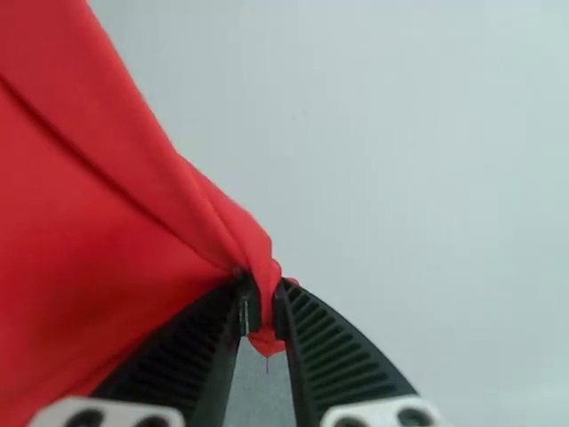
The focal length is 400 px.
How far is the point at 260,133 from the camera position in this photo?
0.330 meters

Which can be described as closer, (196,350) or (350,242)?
(196,350)

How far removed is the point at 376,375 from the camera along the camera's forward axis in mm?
87

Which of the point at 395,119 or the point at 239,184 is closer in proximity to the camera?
the point at 395,119

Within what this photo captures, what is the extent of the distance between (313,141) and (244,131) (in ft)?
0.194

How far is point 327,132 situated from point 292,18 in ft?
0.284

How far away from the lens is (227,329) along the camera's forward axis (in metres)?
0.103

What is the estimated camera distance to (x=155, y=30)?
0.314 metres

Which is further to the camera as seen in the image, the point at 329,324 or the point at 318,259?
the point at 318,259

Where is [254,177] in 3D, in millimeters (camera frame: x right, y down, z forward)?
(-33, -32, 347)

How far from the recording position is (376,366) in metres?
0.090

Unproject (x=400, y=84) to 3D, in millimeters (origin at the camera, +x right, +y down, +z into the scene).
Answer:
(78, -94, 292)

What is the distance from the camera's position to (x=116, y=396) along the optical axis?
3.01 inches

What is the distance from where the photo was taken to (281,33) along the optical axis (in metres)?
0.299

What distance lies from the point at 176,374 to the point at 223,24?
0.283 m

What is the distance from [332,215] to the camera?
340 millimetres

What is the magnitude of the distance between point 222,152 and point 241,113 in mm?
39
